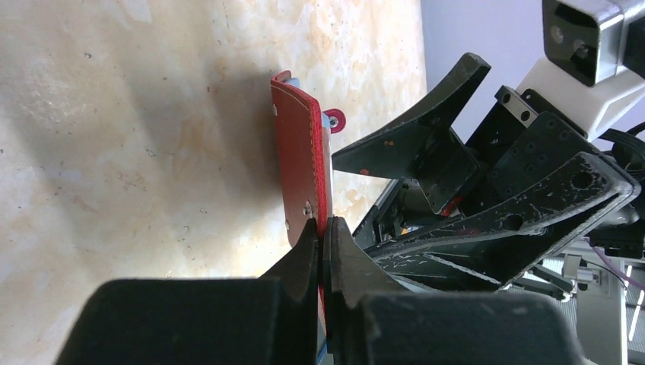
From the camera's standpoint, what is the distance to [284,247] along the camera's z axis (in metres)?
0.27

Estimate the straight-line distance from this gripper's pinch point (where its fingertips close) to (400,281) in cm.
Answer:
6.8

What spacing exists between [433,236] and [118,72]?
0.564 feet

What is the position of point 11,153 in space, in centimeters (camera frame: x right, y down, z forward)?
(-11.8, -1.1, 12.2)

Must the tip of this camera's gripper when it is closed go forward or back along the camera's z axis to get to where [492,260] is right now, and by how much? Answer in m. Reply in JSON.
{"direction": "forward", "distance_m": 0.033}

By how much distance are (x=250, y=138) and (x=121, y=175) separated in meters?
0.09

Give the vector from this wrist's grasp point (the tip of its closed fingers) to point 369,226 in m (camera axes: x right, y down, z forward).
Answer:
(0.053, 0.037, 0.269)

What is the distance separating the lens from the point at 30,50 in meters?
0.12

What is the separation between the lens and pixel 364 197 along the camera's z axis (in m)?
0.41

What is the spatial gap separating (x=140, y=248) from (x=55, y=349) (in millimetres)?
51

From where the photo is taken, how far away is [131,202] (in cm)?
16.1

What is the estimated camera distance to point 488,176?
0.672 feet

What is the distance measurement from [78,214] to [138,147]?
4.1cm

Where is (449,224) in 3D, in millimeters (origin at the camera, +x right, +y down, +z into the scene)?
(62, 22, 168)

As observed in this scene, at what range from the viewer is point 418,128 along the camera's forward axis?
23.1 centimetres

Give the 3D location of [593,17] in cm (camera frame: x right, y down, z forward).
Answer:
(11.8, -7.4, 14.4)

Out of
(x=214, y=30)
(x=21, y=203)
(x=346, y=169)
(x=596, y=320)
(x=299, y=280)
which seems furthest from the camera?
(x=596, y=320)

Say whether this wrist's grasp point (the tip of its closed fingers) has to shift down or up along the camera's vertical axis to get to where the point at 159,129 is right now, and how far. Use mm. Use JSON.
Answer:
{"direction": "up", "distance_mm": 47}

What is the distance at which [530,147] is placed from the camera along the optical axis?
182 millimetres

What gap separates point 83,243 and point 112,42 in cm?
9.2

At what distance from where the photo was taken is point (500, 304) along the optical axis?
34 millimetres

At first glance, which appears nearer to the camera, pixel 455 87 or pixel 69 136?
pixel 69 136

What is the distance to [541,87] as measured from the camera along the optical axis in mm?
193

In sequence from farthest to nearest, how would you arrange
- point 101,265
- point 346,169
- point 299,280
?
point 346,169, point 101,265, point 299,280

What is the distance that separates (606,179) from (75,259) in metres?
0.23

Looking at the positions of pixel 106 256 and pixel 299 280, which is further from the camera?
pixel 106 256

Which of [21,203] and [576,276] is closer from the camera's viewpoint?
[21,203]
